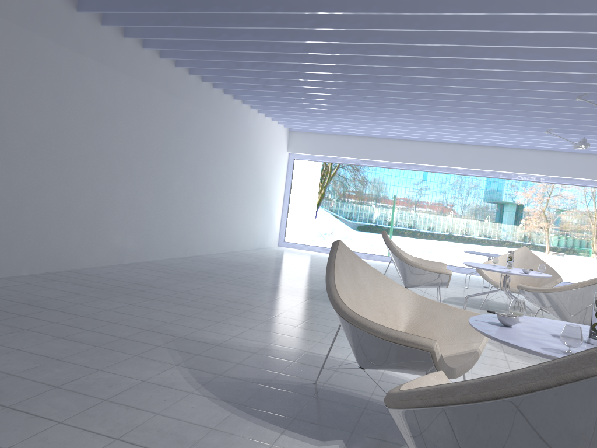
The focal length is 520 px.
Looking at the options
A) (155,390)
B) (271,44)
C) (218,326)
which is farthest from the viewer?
(271,44)

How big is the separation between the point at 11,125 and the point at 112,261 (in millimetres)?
1959

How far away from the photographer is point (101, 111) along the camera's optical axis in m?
5.30

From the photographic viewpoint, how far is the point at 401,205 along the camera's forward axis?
11.9m

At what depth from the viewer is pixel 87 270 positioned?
5219 millimetres

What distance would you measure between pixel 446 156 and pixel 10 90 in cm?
769

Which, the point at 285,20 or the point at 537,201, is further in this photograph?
the point at 537,201

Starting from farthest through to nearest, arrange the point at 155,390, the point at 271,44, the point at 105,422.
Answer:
the point at 271,44 → the point at 155,390 → the point at 105,422

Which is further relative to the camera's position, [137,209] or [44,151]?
[137,209]

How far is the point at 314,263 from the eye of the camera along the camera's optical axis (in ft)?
28.0

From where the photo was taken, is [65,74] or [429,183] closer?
[65,74]

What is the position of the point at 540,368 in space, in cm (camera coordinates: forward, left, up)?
(78, -37, -22)

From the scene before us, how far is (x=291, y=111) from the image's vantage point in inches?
339

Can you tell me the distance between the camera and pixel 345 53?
5.12 m

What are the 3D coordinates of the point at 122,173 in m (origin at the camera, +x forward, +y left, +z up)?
(5.75, 1.96, 0.56)

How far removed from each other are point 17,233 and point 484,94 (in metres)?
5.13

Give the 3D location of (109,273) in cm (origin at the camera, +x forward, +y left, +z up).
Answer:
(520, 190, -50)

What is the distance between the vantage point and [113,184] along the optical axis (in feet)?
18.5

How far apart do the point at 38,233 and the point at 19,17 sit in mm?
1834

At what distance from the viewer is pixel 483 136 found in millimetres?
9030

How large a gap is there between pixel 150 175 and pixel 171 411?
453 cm

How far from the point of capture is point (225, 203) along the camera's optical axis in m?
8.36

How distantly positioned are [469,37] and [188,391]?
12.2ft
